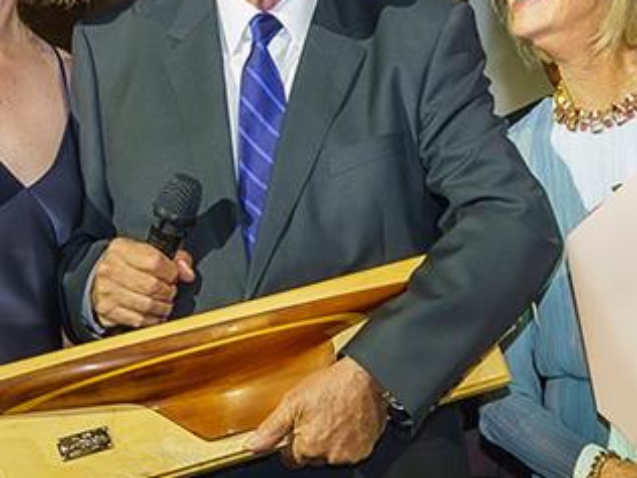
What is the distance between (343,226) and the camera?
1.87 metres

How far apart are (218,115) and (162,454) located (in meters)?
0.37

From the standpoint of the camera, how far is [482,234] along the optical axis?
180cm

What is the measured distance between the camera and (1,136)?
2.14 m

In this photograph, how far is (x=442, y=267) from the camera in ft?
5.86

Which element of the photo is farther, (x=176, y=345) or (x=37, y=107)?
(x=37, y=107)

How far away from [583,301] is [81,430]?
0.59 meters

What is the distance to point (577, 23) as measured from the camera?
2.22 metres

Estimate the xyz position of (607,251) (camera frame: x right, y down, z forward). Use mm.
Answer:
(313, 13, 1885)

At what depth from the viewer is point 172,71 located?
6.35 feet

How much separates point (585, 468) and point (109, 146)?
2.26ft

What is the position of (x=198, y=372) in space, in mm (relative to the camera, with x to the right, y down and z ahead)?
(-125, 139, 1819)

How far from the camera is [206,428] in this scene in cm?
182

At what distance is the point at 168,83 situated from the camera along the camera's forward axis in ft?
6.35

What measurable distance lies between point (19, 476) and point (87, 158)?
0.40 metres

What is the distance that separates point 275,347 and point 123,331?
186 millimetres

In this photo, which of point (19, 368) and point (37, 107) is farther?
point (37, 107)

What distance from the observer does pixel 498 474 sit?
12.6ft

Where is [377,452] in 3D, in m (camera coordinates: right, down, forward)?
(0.06, 0.23, 1.88)

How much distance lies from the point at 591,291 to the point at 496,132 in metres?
0.21
